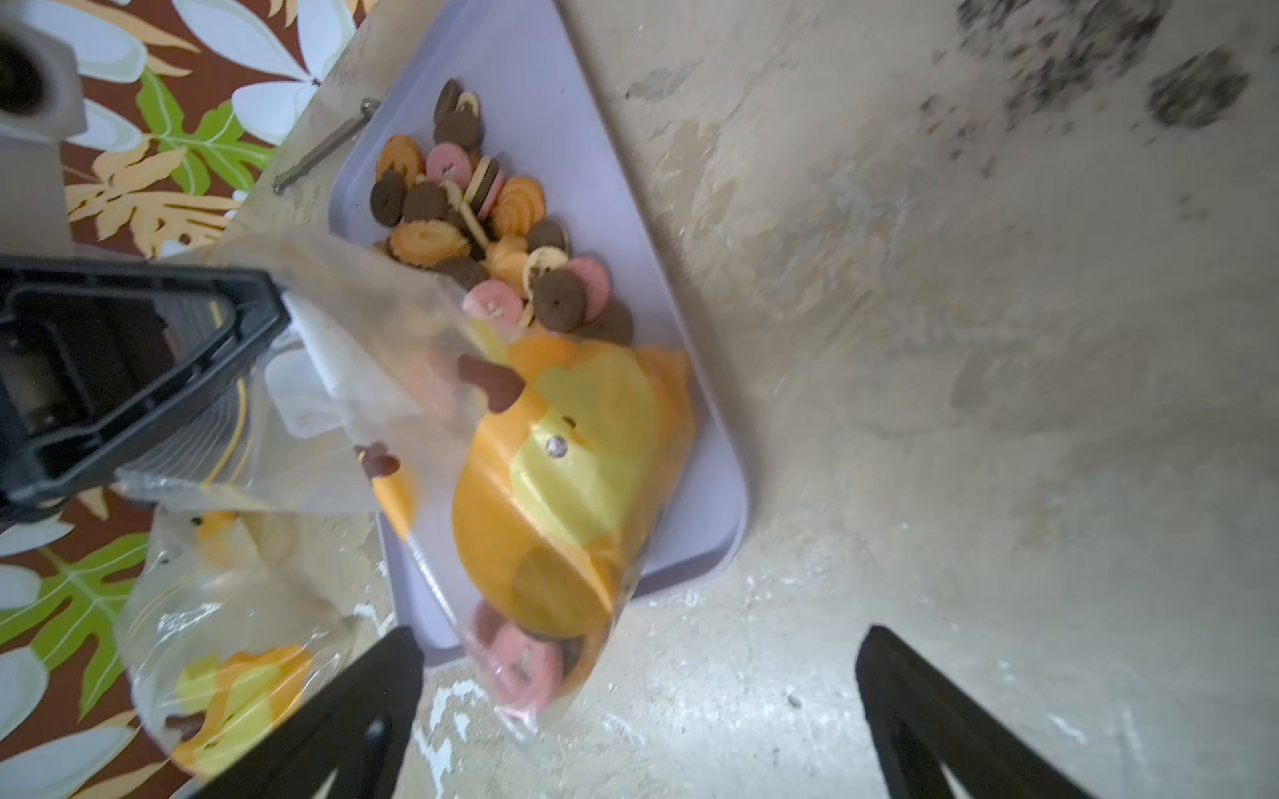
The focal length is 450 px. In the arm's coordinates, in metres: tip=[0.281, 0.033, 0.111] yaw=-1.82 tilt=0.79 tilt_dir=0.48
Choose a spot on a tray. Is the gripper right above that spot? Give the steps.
Tray: at (499, 45)
Spot straight below the gripper: (783, 557)
Gap right in the image ≈ -0.169 m
Gap up in the image ≈ 0.279 m
Image right, in the arm's axes = (cos(yaw), sin(yaw)) = (cos(-1.82), sin(-1.82)) = (-0.247, -0.969)
Image up, in the arm's axes = (-sin(yaw), cos(yaw)) = (0.969, -0.247)
Move = gap right · image right + gap up · image up = -0.169 · (-0.247, -0.969) + 0.279 · (0.969, -0.247) = (0.312, 0.095) m
New position = tip + move = (0.281, 0.033) + (0.312, 0.095) = (0.593, 0.128) m
Length of the move = √(0.312² + 0.095²) = 0.326 m
Lined up (within 0.02 m)? 0.326 ≥ 0.02, so no
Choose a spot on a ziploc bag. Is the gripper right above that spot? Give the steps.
Ziploc bag: at (521, 437)
Spot straight below the gripper: (783, 557)
Gap right in the image ≈ -0.053 m
Gap up in the image ≈ 0.043 m
Image right, in the arm's axes = (cos(yaw), sin(yaw)) = (cos(-1.82), sin(-1.82)) = (-0.247, -0.969)
Image up, in the arm's axes = (-sin(yaw), cos(yaw)) = (0.969, -0.247)
Move = gap right · image right + gap up · image up = -0.053 · (-0.247, -0.969) + 0.043 · (0.969, -0.247) = (0.055, 0.041) m
New position = tip + move = (0.281, 0.033) + (0.055, 0.041) = (0.336, 0.074) m
Length of the move = √(0.055² + 0.041²) = 0.069 m
Lined up (within 0.02 m)? 0.069 ≥ 0.02, so no
